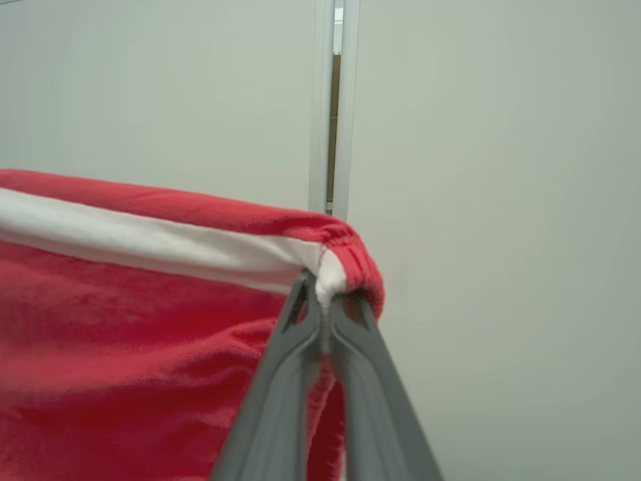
Ranking the spot at (10,317) and the spot at (475,160) by depth, the farther comes out as the spot at (475,160).
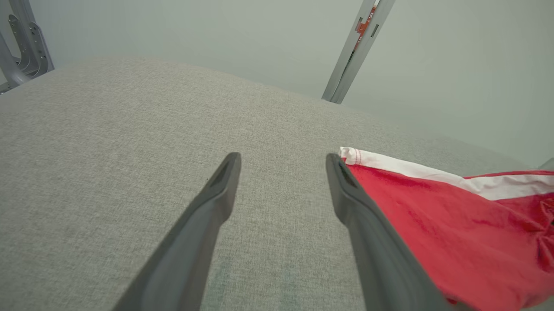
Ranking the spot at (308,188) and the spot at (343,279) by depth, the farther comes out as the spot at (308,188).
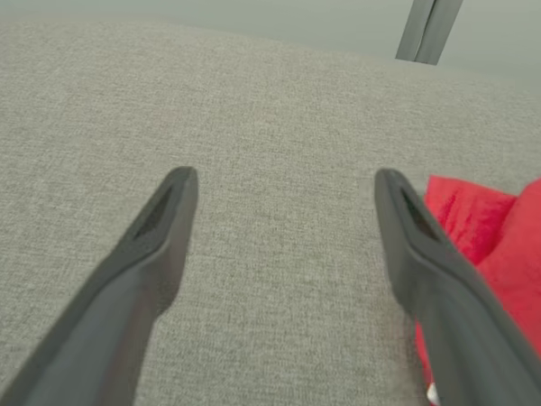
Ranking the spot at (437,280) and the spot at (316,113) by depth, the farther comes out as the spot at (316,113).
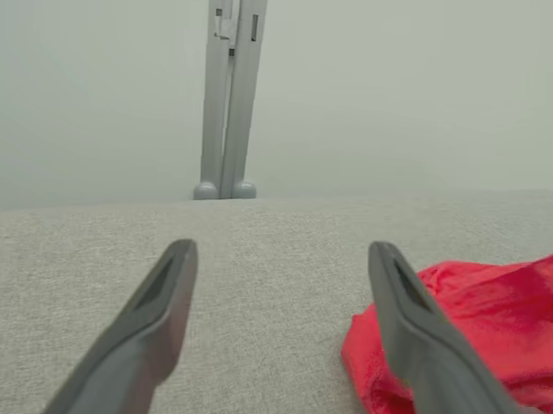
Ranking the spot at (515,130) and the spot at (10,47) by depth, the farther comes out as the spot at (515,130).
